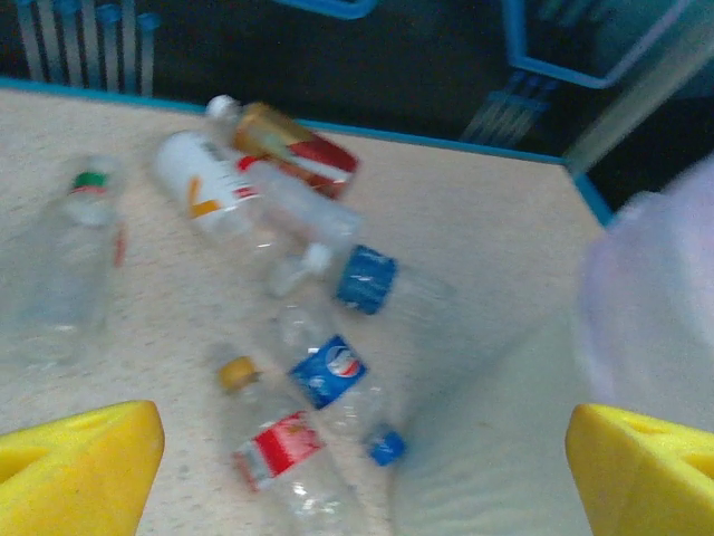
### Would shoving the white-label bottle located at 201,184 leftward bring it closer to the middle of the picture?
no

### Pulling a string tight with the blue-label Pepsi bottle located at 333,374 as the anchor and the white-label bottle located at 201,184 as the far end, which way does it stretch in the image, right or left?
left

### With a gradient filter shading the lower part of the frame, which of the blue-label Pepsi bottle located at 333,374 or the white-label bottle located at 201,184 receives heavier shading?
the blue-label Pepsi bottle

